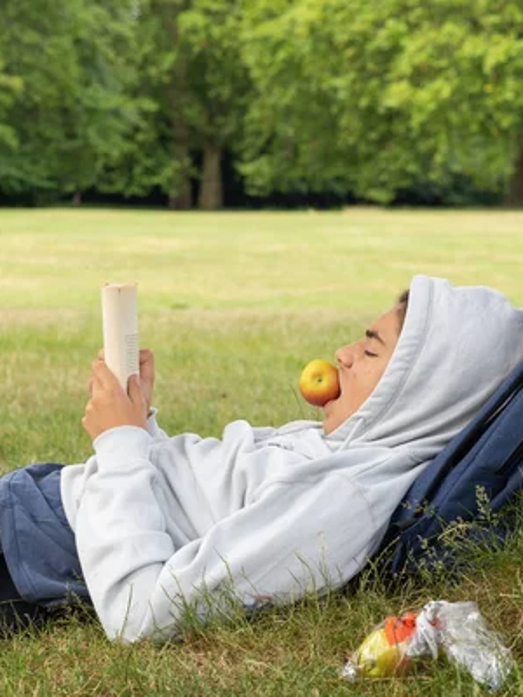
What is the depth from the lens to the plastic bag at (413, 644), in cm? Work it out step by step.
Edges: (351, 654), (513, 665)
Physical span across the line of sight ≈ 34.8 cm
Span in the image = sqrt((513 - 351)^2 + (665 - 654)^2) = 162 px
Focal length ≈ 1240 px
Depth = focal length * physical span / span in the image = 1240 * 34.8 / 162 = 266.4 cm
